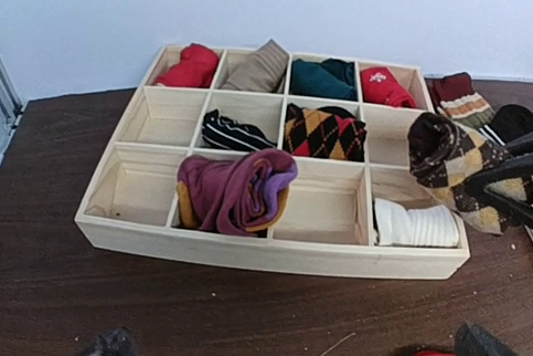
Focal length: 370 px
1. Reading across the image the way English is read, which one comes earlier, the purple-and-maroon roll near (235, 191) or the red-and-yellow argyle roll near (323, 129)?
The purple-and-maroon roll
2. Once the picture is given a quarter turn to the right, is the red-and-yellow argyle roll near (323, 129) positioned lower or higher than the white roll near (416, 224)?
Higher
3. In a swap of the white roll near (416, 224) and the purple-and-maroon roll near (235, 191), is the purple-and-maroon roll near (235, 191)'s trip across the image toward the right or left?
Right
